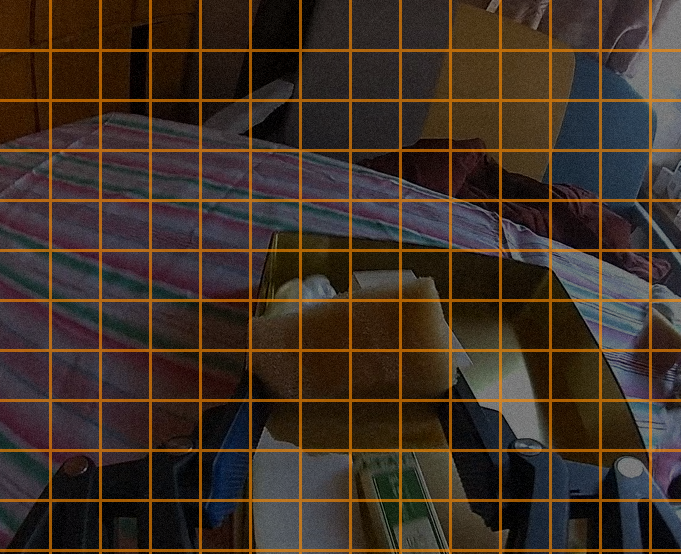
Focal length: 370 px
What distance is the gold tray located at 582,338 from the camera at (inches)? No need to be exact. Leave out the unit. 11
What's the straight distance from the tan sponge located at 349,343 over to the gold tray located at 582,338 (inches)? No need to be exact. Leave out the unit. 11
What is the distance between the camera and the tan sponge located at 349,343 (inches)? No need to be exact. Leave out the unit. 4
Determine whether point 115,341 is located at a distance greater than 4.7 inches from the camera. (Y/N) Y
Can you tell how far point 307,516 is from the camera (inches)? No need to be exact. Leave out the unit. 6
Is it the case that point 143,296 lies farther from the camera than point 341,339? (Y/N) Y
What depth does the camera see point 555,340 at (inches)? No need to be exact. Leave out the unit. 12
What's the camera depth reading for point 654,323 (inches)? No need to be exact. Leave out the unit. 13
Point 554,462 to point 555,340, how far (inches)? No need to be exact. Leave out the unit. 11
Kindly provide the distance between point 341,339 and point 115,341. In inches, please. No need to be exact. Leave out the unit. 9
